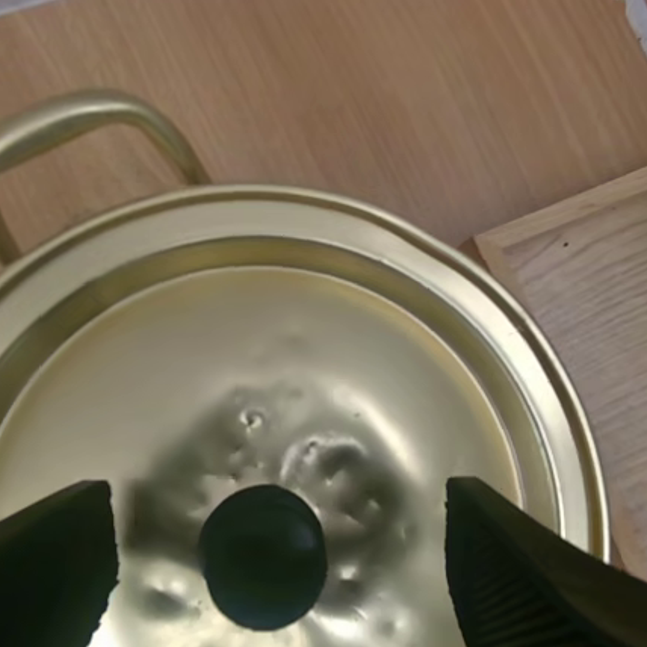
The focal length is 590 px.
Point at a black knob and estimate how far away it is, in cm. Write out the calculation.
Pixel: (262, 538)
Edges: (247, 488), (281, 626)
Span in pixels = sqrt((281 - 247)**2 + (626 - 488)**2) = 142 px
Real span ~ 2.8 cm
Distance from the camera = focal length * real span / span in pixels = 590 * 2.8 / 142 = 11.6 cm
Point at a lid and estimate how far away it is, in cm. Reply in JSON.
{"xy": [207, 342], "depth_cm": 14.5}
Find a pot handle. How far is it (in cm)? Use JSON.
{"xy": [56, 121], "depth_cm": 12.4}
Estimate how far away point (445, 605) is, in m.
0.142
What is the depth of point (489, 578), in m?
0.092
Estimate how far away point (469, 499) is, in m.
0.103
